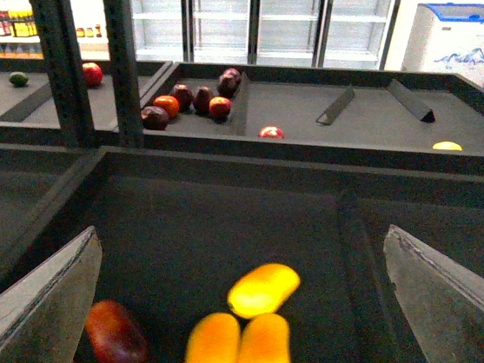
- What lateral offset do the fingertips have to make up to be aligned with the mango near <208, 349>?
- 0.2 in to the left
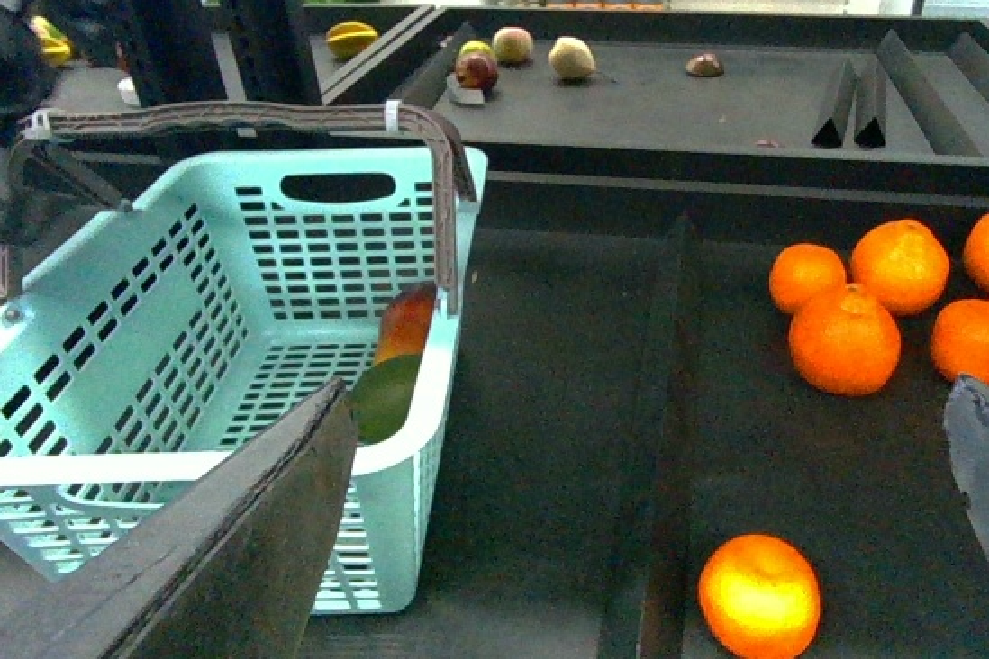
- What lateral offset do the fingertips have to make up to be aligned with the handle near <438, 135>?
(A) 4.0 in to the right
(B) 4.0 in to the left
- B
